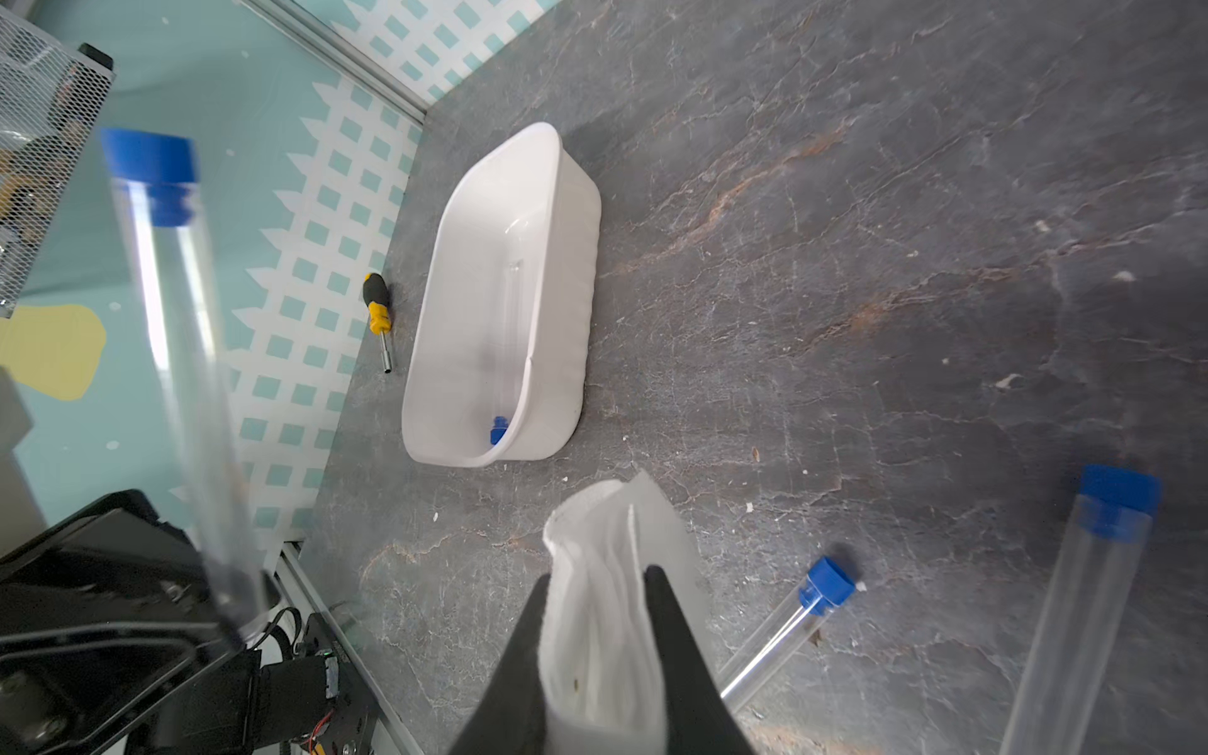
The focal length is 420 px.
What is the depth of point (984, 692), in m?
0.15
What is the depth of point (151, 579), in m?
0.15
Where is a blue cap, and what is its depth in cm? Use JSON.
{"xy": [828, 588], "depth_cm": 18.2}
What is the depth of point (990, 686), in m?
0.15
